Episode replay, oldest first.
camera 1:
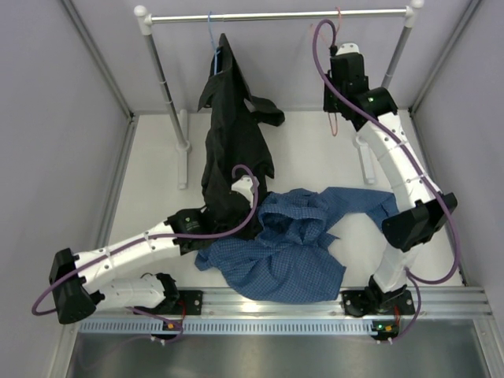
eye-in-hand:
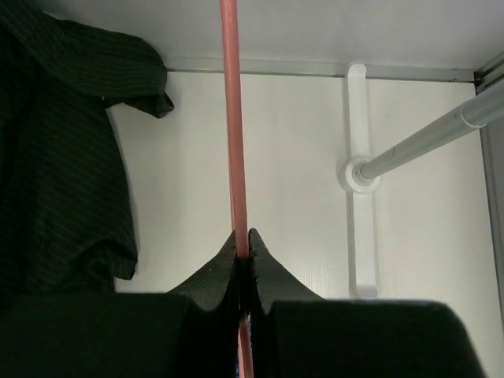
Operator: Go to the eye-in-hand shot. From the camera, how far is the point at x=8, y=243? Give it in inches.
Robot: approx. 17.4 inches
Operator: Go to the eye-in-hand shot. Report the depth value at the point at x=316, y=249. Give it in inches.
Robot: approx. 18.4 inches
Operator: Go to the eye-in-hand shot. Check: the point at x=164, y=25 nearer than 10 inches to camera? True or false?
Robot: false
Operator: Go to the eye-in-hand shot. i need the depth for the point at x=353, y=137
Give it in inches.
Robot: approx. 19.0 inches
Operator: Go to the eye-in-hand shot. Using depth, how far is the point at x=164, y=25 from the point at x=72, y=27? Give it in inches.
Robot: approx. 5.0 inches
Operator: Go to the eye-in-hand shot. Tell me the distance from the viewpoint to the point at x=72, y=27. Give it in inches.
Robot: approx. 16.9 inches
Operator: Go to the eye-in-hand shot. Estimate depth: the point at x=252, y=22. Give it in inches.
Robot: approx. 17.2 inches
